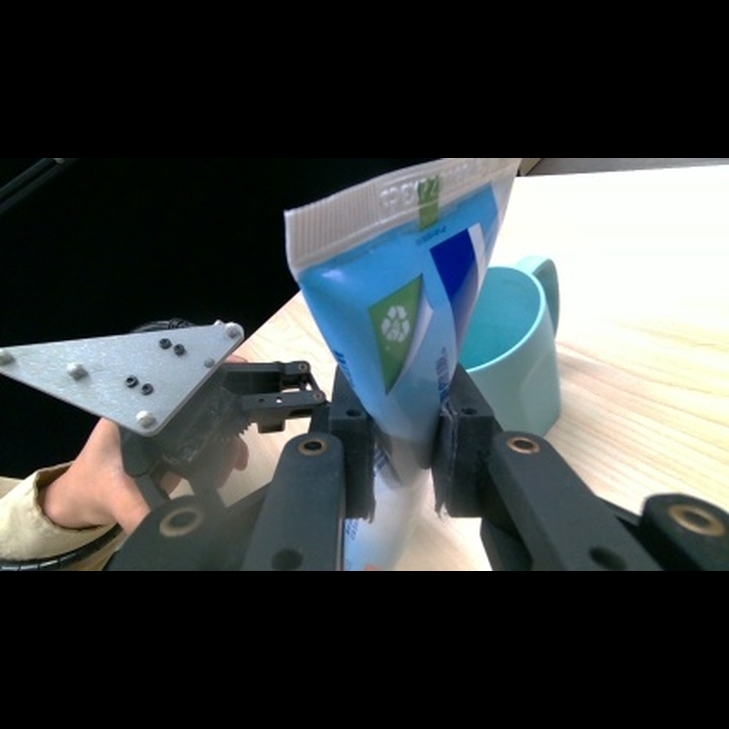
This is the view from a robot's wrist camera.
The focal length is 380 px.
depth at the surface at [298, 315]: 54.4 cm
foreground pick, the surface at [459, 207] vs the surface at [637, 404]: the surface at [459, 207]
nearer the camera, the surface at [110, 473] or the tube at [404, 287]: the tube at [404, 287]
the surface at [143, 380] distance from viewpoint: 16.6 cm
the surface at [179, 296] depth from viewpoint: 112.6 cm
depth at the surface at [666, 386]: 23.2 cm
